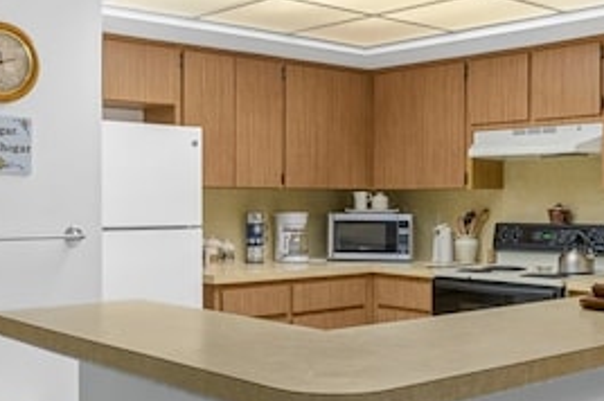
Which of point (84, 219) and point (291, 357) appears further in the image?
point (84, 219)

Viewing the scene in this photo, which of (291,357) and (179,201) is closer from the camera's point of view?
(291,357)

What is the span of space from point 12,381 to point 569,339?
6.96 ft

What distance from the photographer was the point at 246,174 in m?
4.91

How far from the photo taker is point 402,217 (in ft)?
17.7

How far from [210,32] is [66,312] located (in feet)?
9.94

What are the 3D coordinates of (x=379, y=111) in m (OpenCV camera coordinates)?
(0.48, -0.56, 5.56)

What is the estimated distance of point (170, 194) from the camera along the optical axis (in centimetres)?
389

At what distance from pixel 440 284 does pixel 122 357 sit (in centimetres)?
352

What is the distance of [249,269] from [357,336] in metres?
3.46

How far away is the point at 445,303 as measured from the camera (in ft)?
15.3

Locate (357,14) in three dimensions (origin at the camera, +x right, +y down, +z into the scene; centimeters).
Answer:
(27, -92, 438)

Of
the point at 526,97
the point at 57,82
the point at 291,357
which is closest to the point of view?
the point at 291,357

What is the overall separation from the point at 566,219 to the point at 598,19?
47.8 inches

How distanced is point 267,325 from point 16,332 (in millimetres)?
468

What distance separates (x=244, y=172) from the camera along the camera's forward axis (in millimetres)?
4906

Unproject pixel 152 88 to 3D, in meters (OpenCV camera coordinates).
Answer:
(-0.78, -0.58, 4.49)

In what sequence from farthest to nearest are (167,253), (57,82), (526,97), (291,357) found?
(526,97)
(167,253)
(57,82)
(291,357)

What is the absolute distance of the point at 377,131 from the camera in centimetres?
558

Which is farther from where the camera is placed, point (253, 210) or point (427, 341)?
point (253, 210)

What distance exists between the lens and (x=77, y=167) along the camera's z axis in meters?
3.15

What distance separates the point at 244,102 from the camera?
4.90m

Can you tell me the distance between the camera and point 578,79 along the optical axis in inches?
180
